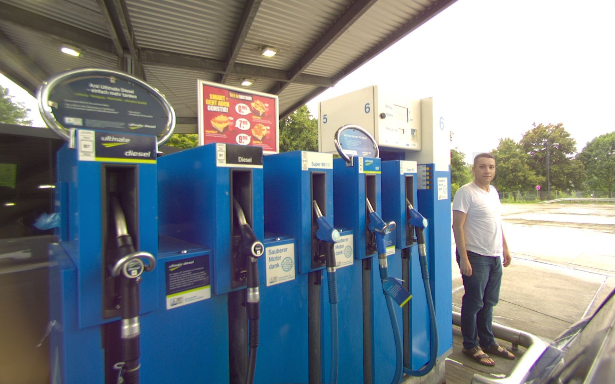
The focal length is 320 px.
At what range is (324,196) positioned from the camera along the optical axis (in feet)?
6.53

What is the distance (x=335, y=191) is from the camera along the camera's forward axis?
176 centimetres

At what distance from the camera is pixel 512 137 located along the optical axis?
5031 centimetres

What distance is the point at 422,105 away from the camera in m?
2.12

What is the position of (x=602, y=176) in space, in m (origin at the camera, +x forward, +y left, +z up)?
(48.65, -45.74, 1.70)

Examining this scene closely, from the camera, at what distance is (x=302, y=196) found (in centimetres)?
210

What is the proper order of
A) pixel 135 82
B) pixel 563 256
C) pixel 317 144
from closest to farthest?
pixel 135 82 → pixel 317 144 → pixel 563 256

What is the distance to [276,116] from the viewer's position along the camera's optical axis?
158 cm

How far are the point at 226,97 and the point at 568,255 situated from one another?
8.69 meters

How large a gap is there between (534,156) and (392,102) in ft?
196

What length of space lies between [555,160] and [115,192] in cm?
6613

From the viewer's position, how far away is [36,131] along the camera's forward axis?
1.94 meters

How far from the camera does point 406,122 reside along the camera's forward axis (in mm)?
1835

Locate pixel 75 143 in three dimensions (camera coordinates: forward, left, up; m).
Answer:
(1.66, 1.19, 0.23)

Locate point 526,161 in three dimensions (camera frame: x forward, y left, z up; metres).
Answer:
(48.56, -34.01, 3.94)

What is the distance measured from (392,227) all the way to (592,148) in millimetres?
57782

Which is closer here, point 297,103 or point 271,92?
point 297,103

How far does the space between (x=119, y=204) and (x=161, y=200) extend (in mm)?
870

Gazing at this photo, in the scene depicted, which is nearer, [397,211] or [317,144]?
[317,144]

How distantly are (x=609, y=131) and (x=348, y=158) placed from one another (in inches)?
2715

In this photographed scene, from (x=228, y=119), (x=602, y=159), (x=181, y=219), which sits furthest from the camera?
(x=602, y=159)

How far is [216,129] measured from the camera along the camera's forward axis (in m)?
1.44

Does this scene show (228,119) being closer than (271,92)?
Yes
